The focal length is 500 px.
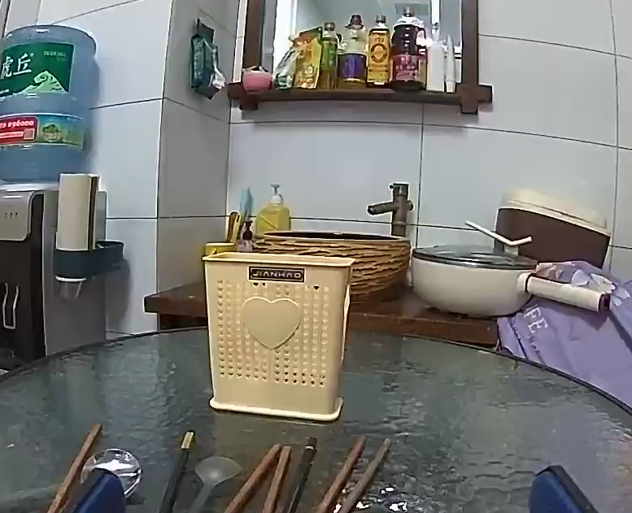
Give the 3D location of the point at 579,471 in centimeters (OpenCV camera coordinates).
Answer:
(23.6, 18.4, 37.1)

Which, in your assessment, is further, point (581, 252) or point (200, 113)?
point (200, 113)

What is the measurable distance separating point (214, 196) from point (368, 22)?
707mm

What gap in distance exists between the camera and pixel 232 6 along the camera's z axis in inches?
57.87

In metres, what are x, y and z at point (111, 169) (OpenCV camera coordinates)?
(-0.523, -0.236, 1.208)

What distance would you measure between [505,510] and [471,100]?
4.036 feet

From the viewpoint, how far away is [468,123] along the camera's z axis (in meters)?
1.384

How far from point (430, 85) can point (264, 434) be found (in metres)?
1.150

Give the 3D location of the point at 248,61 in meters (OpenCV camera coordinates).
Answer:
(-0.213, -0.627, 1.506)

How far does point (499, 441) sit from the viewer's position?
1.433 ft

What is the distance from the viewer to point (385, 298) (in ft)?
3.826

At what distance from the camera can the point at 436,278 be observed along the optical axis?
3.345 feet

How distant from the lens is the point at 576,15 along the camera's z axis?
1.268m

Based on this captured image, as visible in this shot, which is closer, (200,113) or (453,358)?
(453,358)

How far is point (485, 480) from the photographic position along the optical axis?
36.4cm

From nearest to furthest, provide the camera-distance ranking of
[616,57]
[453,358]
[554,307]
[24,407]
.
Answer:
[24,407] → [453,358] → [554,307] → [616,57]

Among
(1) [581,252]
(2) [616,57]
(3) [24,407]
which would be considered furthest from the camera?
(2) [616,57]

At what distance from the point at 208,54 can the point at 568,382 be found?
1.165 meters

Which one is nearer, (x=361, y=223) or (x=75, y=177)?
(x=75, y=177)

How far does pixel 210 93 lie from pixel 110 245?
0.507 meters

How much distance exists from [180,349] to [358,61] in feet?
3.288

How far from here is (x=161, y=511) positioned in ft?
0.973

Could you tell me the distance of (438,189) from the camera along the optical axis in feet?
4.654
